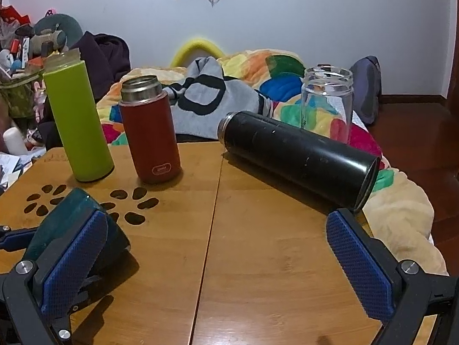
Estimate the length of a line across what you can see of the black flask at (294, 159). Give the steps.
Actual size ≈ 5.8 cm
Endpoints: (286, 180), (306, 130)
Size in the image = √((306 − 286)² + (180 − 130)²) = 54 px
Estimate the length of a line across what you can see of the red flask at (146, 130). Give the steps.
Actual size ≈ 5.9 cm
Endpoints: (126, 136), (173, 124)
Size in the image = √((173 − 126)² + (136 − 124)²) = 49 px
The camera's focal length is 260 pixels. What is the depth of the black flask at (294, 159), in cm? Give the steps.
Distance = focal length × actual size / size in the image = 260 × 5.8 / 54 = 27.9 cm
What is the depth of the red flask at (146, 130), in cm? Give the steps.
Distance = focal length × actual size / size in the image = 260 × 5.9 / 49 = 31.3 cm
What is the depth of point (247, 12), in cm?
162.4
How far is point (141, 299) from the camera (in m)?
0.177
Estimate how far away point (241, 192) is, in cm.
29.4
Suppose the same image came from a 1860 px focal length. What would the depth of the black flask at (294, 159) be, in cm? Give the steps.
Distance = focal length × actual size / size in the image = 1860 × 5.8 / 54 = 199.8 cm
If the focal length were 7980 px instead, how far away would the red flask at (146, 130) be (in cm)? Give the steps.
Distance = focal length × actual size / size in the image = 7980 × 5.9 / 49 = 960.9 cm
